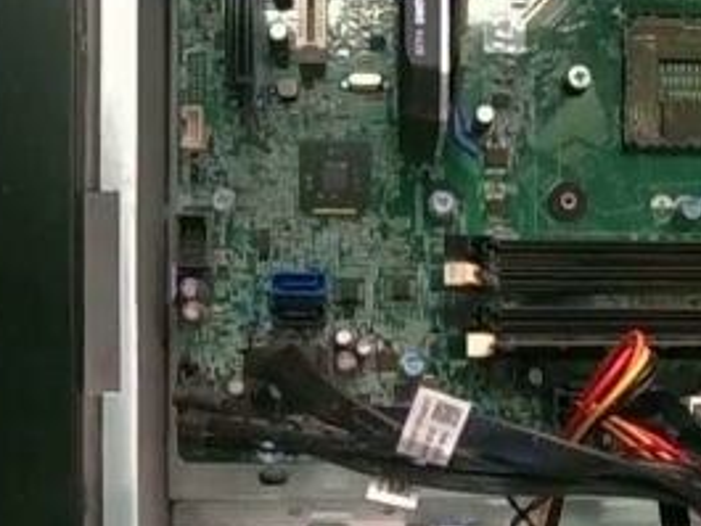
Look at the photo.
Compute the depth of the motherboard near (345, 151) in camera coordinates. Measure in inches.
It's roughly 12.9 in from the lens.
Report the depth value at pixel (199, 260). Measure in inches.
I'd estimate 12.4 in.
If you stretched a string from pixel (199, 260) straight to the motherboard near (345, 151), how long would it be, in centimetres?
5.5 cm or so.
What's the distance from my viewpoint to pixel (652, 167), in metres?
0.325 m from the camera.
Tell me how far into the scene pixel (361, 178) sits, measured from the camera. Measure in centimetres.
I'd say 32.6 cm.
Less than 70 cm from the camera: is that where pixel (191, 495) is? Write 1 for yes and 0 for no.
1
